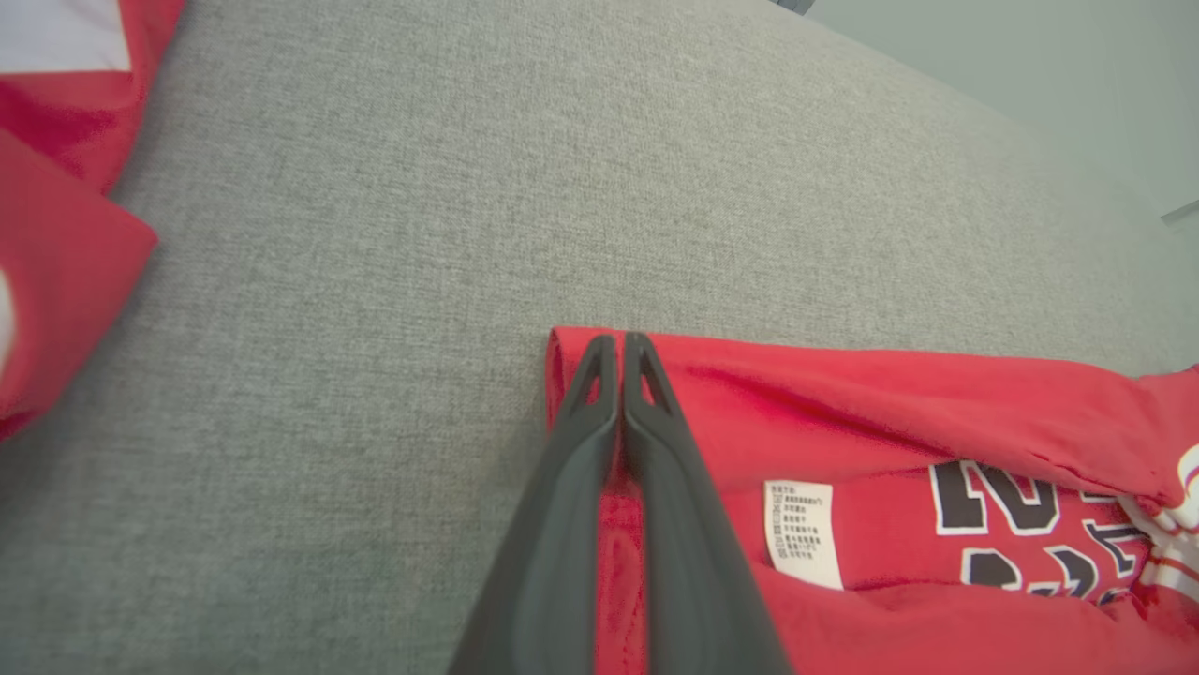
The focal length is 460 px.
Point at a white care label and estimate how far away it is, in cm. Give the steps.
Location: (801, 545)
Endpoints: (795, 481), (806, 581)
Span in the image = √((806 - 795)² + (581 - 481)²) = 101 px
Physical span ≈ 2.9 cm
Distance from the camera = focal length · physical span / span in the image = 460 · 2.9 / 101 = 13.2 cm
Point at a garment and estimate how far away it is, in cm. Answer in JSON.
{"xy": [872, 423], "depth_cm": 16.3}
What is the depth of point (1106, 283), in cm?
29.4
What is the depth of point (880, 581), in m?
0.15
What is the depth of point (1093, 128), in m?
0.73
